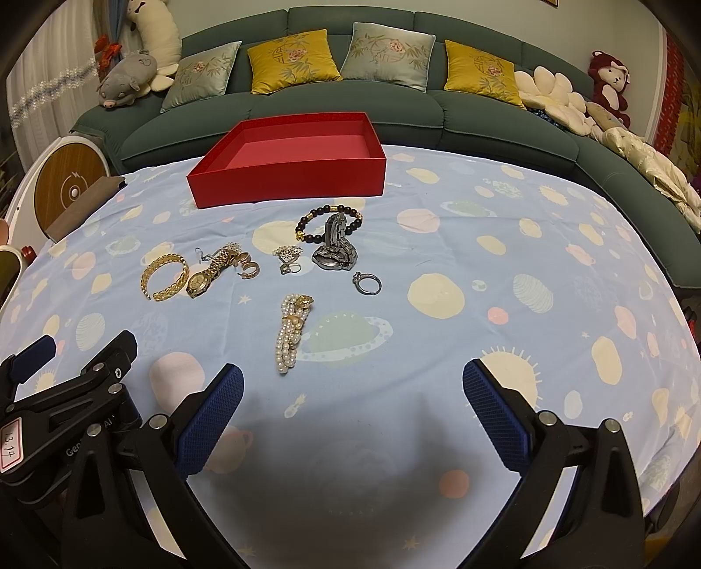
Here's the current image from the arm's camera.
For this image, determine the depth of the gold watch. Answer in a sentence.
The camera depth at the gold watch is 22.7 centimeters.
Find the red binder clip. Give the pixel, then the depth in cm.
I can't see the red binder clip here.
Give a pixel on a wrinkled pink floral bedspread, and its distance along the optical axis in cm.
I can't answer that: there isn't a wrinkled pink floral bedspread in the photo.
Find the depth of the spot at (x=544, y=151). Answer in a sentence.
From the viewpoint of this photo, the spot at (x=544, y=151) is 79.5 centimeters away.
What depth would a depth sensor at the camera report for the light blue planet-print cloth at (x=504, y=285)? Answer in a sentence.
Measured from the camera, the light blue planet-print cloth at (x=504, y=285) is 22.3 centimeters away.
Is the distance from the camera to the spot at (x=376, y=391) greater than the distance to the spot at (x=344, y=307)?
Nope
